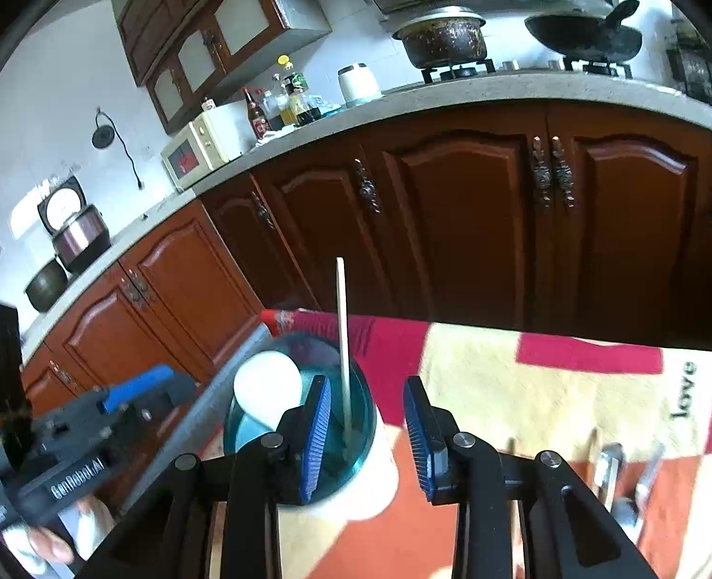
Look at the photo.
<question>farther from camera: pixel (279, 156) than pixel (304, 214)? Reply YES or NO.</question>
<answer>NO</answer>
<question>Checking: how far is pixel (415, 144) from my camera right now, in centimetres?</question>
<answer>About 54.5 cm</answer>
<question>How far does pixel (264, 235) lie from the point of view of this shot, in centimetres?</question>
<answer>About 98.8 cm</answer>
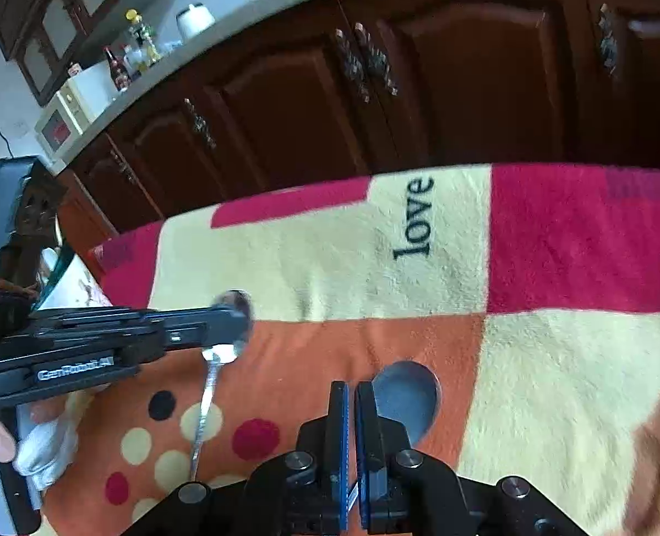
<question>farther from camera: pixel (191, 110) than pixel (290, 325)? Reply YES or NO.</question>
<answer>YES</answer>
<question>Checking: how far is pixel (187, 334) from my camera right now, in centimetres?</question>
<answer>About 16.4 cm</answer>
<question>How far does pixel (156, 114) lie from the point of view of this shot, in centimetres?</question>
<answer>About 73.6 cm</answer>
